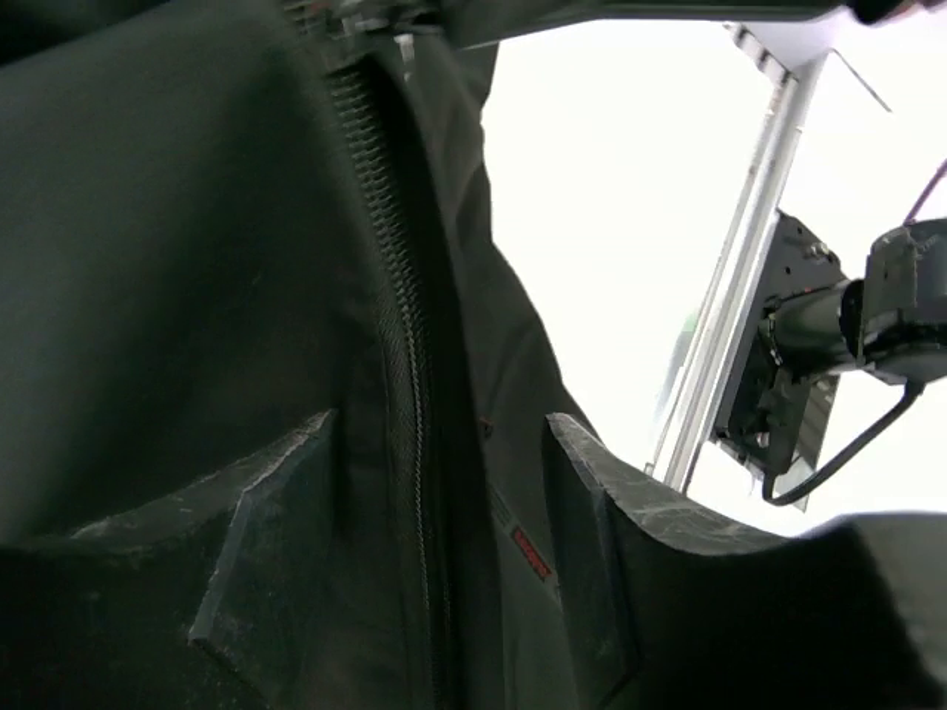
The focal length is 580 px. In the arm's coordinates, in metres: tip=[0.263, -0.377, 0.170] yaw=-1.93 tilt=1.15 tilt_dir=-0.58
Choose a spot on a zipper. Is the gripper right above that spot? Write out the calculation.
Zipper: pixel (400, 326)
Where the gripper would land: (441, 425)
Gap right in the picture: about -0.017 m
Gap up in the picture: about 0.022 m
Picture right, in the arm's axes = (cos(yaw), sin(yaw)) = (cos(-1.93), sin(-1.93)) = (-0.352, -0.936)
Picture up, in the arm's axes = (-sin(yaw), cos(yaw)) = (0.936, -0.352)
Move = gap right * picture right + gap up * picture up = -0.017 * (-0.352, -0.936) + 0.022 * (0.936, -0.352) = (0.027, 0.008) m
Goal = tip + move = (0.263, -0.377) + (0.027, 0.008) = (0.290, -0.369) m
Distance to move = sqrt(0.027^2 + 0.008^2) = 0.028 m
Lined up (within 0.02 m)? 0.028 >= 0.02, so no
